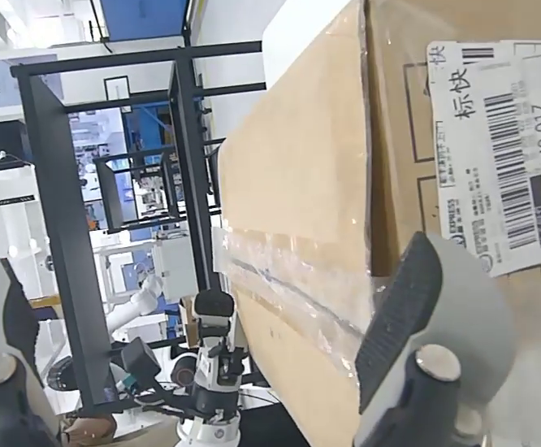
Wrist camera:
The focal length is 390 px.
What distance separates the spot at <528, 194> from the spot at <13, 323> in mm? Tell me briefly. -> 175 mm
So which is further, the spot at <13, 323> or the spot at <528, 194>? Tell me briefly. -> The spot at <528, 194> lies farther out.
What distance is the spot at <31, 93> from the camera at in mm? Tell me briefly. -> 727 mm.
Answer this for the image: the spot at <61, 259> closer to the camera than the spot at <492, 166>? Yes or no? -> No
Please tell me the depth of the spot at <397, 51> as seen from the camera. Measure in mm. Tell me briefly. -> Somewhere near 138 mm.
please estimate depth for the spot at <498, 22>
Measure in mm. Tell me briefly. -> It's 148 mm away.
